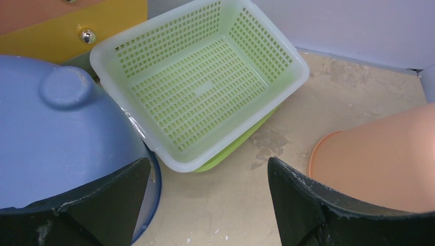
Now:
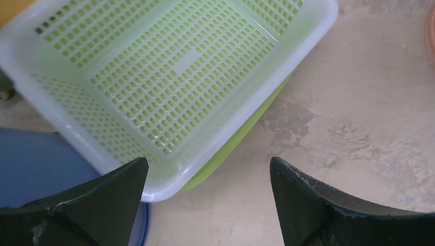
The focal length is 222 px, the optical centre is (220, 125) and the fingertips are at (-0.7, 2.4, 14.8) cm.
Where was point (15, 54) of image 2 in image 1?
[101, 61]
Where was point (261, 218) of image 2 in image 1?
[243, 210]
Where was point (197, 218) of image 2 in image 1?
[196, 203]
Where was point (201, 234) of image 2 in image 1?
[197, 217]
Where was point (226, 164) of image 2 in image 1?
[222, 166]
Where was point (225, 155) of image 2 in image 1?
[223, 157]
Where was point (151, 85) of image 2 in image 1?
[176, 100]
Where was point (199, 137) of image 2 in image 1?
[206, 142]
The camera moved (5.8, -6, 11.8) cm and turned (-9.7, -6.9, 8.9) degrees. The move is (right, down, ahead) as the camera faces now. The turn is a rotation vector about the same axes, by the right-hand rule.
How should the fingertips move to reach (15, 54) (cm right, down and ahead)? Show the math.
Match in image 1: (101, 61)
Lens distortion: small
With the camera's turn undone = (101, 61) rotated by (9.7, 6.9, -8.9) degrees = (117, 41)
Parallax in x = 117 − 15 = 102 px
Pixels from centre = 117 − 220 = -103 px
Depth = (focal length × move right − pixels from centre × move ahead) ÷ parallax = (222 × 5.8 − (-103) × 11.8) ÷ 102 = (1287.6 − (-1215.4)) ÷ 102 = 2503 ÷ 102 = 24.5 cm
Right of the camera ≈ -23.0 cm
Down from the camera ≈ -8.0 cm
Offset = (right, down, depth) − fingertips = (-23.0, -8.0, 24.5) − (-0.7, 2.4, 14.8) = (-22.3, -10.4, 9.7) cm
Between the fingers? no
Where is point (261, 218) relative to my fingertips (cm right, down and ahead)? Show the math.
Match in image 1: (243, 210)
Lens distortion: small
With the camera's turn undone = (243, 210) rotated by (9.7, 6.9, -8.9) degrees = (279, 164)
Parallax in y = 164 − 218 = -54 px
Pixels from centre = 164 − 125 = 39 px
Depth = (focal length × move down − pixels from centre × move ahead) ÷ parallax = (222 × (-6) − 39 × 11.8) ÷ (-54) = (-1332 − 460.2) ÷ (-54) = -1792.2 ÷ (-54) = 33.2 cm
Right of the camera = (x − centre x) × depth ÷ focal length = (261 − 220) × 33.2 ÷ 222 = 6.1 cm
Down from the camera = (y − centre y) × depth ÷ focal length = (218 − 125) × 33.2 ÷ 222 = 13.9 cm
Offset = (right, down, depth) − fingertips = (6.1, 13.9, 33.2) − (-0.7, 2.4, 14.8) = (6.8, 11.5, 18.4) cm
Between the fingers? no
